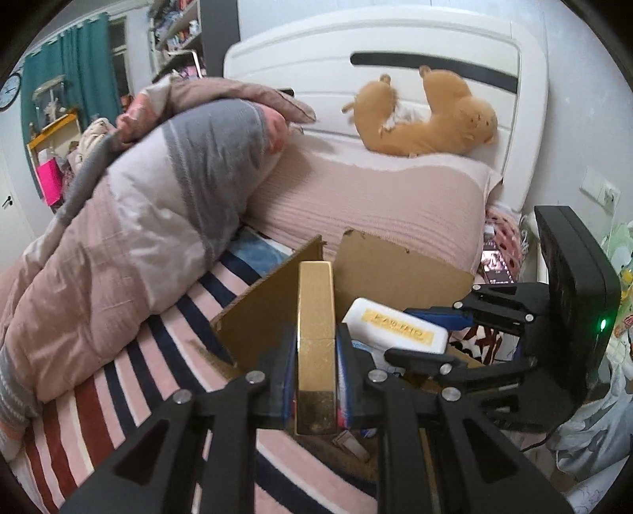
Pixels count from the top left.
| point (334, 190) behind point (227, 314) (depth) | 13.3 in |
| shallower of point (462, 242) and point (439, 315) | point (439, 315) |
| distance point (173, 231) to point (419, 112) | 26.4 in |
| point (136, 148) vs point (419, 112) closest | point (136, 148) |
